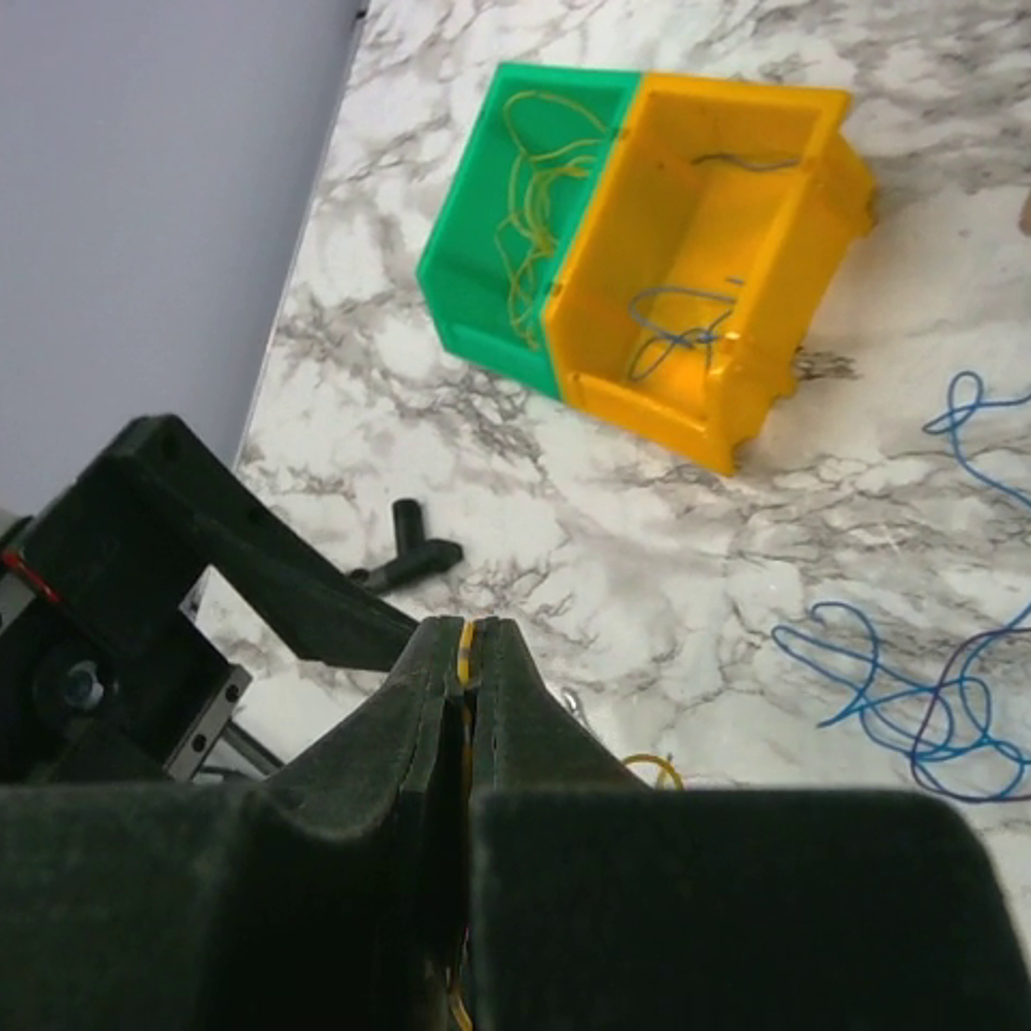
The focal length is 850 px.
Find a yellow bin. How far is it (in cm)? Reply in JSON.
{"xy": [733, 192], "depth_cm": 48.7}
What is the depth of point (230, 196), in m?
0.80
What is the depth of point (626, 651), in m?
0.49
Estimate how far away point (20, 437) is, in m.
0.72
